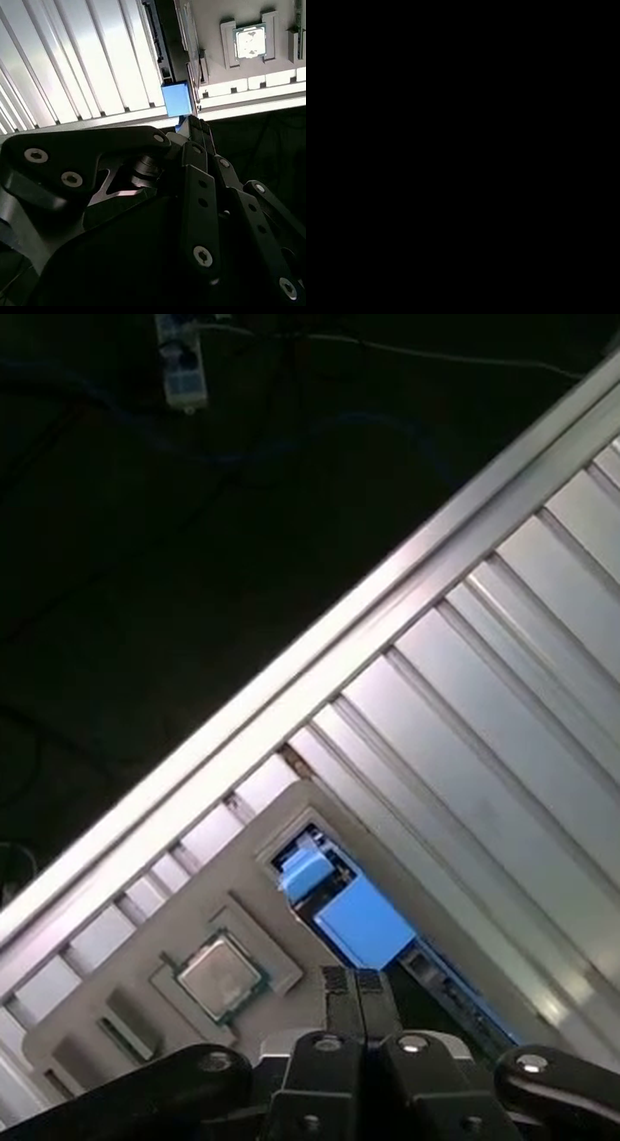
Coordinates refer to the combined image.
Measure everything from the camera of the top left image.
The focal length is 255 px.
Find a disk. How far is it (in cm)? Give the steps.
Position in the image: (175, 99)
Edge pixels: (174, 84), (179, 115)
Size in pixels = √((179 − 174)² + (115 − 84)²) = 31 px
Real size ≈ 2.6 cm
Depth = focal length × real size ÷ size in pixels = 255 × 2.6 ÷ 31 = 21.4 cm
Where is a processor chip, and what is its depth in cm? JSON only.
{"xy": [252, 42], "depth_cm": 30.0}
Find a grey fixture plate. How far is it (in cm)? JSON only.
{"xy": [217, 14], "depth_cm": 29.6}
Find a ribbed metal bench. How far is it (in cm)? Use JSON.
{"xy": [68, 62], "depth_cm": 34.9}
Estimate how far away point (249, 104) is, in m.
0.364
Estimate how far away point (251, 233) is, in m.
0.081
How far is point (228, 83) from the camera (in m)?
0.349
